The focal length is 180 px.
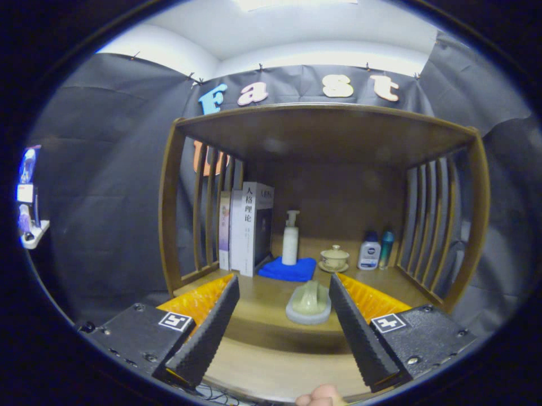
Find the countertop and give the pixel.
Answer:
[267,293]

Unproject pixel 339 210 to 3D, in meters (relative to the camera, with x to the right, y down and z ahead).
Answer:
(0.207, 0.024, 0.525)

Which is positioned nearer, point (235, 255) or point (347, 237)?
point (235, 255)

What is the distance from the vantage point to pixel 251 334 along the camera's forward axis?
0.21m

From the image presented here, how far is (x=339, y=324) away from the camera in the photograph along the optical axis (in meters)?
0.22

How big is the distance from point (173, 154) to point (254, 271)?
364mm

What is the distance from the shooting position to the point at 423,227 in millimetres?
321

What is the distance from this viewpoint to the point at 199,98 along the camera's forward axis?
109.2cm

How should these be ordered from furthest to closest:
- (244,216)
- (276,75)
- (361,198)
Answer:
(276,75), (361,198), (244,216)

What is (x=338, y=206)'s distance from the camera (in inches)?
20.70

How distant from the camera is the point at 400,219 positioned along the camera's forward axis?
46.2 centimetres

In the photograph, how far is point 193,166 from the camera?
1106 millimetres

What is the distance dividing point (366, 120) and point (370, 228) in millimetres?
393

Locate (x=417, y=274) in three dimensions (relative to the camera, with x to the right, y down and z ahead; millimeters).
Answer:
(358, 207, 303)

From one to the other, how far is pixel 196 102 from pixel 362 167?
1.28m

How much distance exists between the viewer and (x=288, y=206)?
0.57 metres

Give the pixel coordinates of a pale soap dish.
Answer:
(309, 303)

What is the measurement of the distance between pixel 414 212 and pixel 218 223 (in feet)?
1.80

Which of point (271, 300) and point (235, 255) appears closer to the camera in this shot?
point (271, 300)
